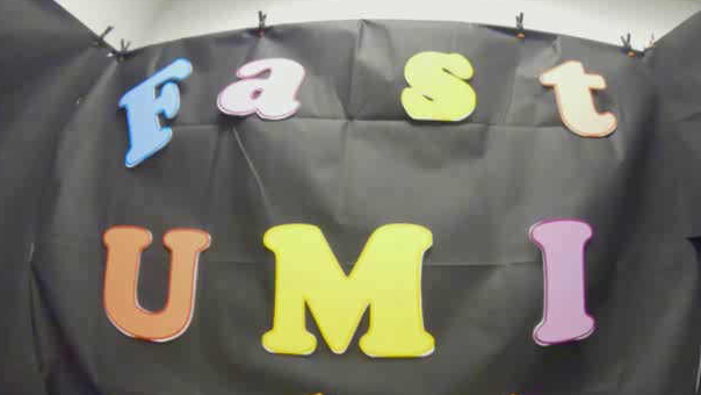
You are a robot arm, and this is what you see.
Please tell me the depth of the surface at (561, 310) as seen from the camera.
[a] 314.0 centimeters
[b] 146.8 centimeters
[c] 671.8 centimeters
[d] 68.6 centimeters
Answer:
d
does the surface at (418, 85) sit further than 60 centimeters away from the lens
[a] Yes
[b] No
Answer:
a
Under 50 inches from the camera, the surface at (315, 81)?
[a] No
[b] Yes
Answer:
b
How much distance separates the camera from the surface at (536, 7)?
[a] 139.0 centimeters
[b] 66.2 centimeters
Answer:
a
